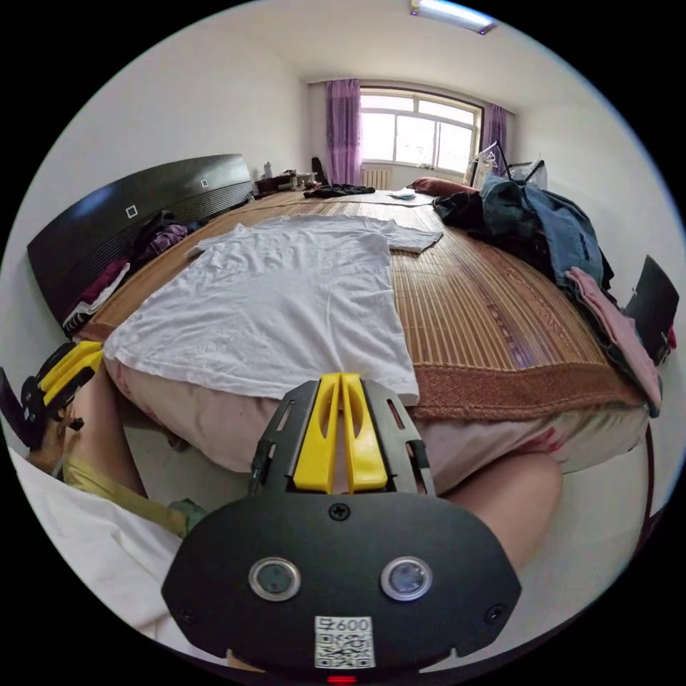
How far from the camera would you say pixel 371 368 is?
25.0 centimetres

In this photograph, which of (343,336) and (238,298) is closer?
(343,336)

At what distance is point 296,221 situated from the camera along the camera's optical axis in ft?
2.49

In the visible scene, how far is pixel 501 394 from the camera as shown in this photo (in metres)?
0.20

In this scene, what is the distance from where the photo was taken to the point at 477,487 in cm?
17.8

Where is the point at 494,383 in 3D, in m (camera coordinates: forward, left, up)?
(0.215, -0.194, -0.041)

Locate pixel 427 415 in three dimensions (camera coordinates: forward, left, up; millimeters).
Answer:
(200, -91, -69)

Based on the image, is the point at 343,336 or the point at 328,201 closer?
the point at 343,336

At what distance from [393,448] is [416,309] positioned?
29.8cm

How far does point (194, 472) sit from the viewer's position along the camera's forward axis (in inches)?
29.13

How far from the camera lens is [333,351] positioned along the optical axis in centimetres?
27.5

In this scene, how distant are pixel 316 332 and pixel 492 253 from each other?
57.5cm

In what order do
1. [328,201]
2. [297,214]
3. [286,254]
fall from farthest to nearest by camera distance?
[328,201] > [297,214] > [286,254]

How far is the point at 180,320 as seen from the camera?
0.34 metres

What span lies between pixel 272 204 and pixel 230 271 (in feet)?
3.81

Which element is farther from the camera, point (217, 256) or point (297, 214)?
point (297, 214)

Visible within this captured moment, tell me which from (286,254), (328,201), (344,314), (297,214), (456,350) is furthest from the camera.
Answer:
(328,201)

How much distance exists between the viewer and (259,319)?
0.33m

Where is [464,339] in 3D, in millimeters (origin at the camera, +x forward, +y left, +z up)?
(272, -183, 18)

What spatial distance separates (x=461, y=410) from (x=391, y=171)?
16.703 ft

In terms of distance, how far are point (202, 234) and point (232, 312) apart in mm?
951

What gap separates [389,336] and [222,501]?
3.334ft

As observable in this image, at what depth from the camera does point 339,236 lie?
1.976ft
